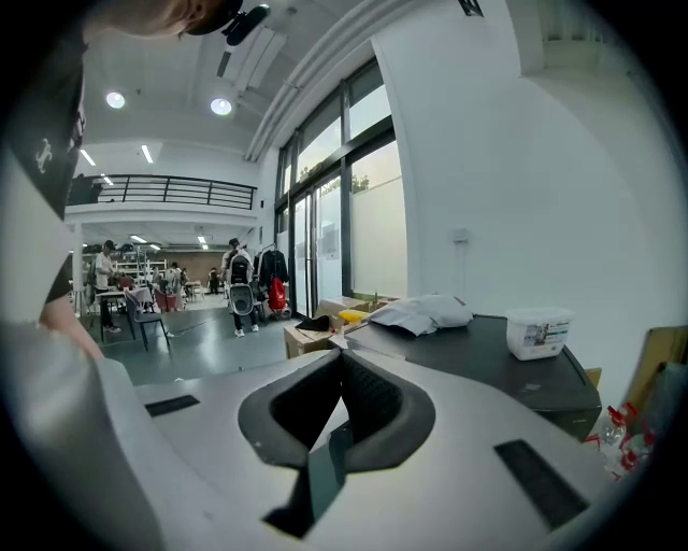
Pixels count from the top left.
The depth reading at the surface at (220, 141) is 11 feet.
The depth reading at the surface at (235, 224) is 14 feet.
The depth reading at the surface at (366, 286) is 6 feet.
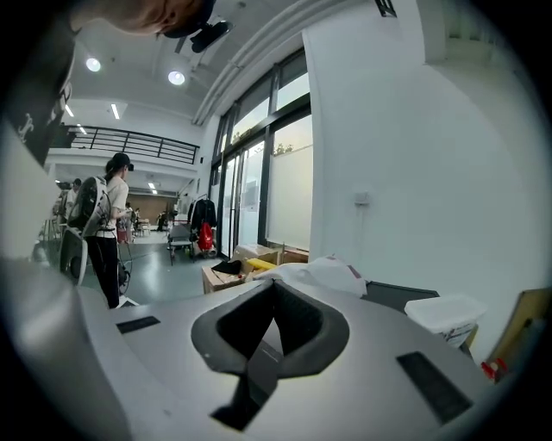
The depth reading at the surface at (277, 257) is 5 feet.
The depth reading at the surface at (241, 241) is 8 feet.
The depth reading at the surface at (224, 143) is 11 feet.
